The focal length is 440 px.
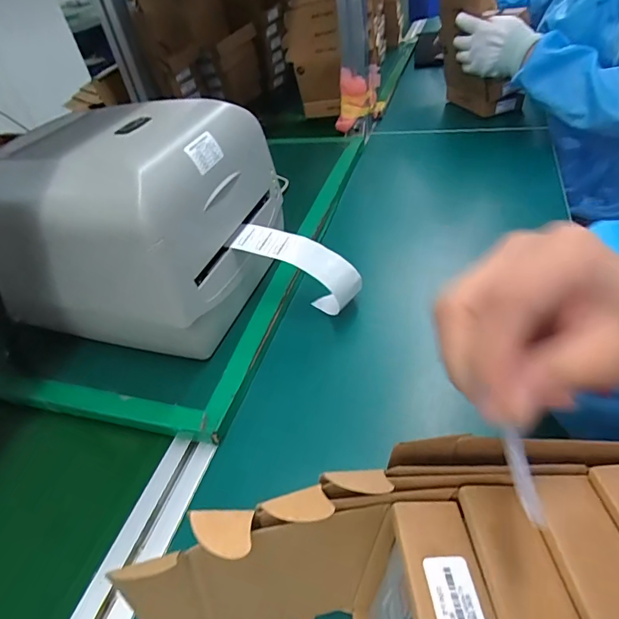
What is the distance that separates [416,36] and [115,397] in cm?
118.6

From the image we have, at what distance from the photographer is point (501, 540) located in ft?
0.527

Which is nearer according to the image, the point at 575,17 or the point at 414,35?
the point at 575,17

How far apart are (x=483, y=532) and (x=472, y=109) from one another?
2.527 feet

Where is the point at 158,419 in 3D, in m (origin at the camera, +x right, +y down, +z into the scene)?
(-0.127, 0.092, 0.364)

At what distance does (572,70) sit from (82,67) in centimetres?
159.1

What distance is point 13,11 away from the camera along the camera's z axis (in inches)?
52.43

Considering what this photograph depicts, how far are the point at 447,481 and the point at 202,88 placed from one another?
0.914 m

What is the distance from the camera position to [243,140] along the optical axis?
1.374 ft

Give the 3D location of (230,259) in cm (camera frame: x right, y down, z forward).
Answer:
(-7.4, -4.6, 40.7)

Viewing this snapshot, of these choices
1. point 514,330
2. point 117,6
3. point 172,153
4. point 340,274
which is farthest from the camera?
point 117,6

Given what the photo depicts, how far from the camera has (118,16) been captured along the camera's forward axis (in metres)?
0.706

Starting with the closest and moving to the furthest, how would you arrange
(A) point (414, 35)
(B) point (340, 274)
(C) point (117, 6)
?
(B) point (340, 274) < (C) point (117, 6) < (A) point (414, 35)

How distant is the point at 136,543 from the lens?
0.314 meters

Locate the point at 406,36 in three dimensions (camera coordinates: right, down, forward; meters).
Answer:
(0.261, -0.733, 1.166)

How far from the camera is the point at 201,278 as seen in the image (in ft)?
1.266

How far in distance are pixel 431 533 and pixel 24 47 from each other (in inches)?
71.43

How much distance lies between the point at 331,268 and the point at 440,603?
30.3 centimetres

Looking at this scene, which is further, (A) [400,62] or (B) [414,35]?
(B) [414,35]

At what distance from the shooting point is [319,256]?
41.6 cm

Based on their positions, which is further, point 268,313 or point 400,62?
point 400,62

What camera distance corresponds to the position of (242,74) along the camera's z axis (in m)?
0.887

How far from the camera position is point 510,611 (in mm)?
144
